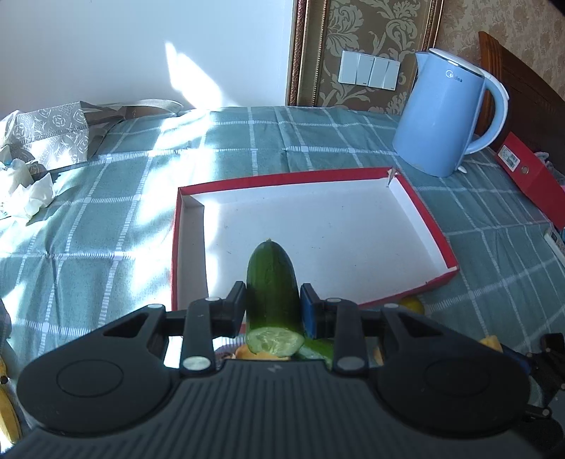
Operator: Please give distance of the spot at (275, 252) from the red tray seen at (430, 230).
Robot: 0.254 m
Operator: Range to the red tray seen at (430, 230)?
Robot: 0.304 m
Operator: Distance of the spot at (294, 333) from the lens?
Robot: 0.122 m
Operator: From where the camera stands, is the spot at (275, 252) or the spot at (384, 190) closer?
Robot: the spot at (275, 252)
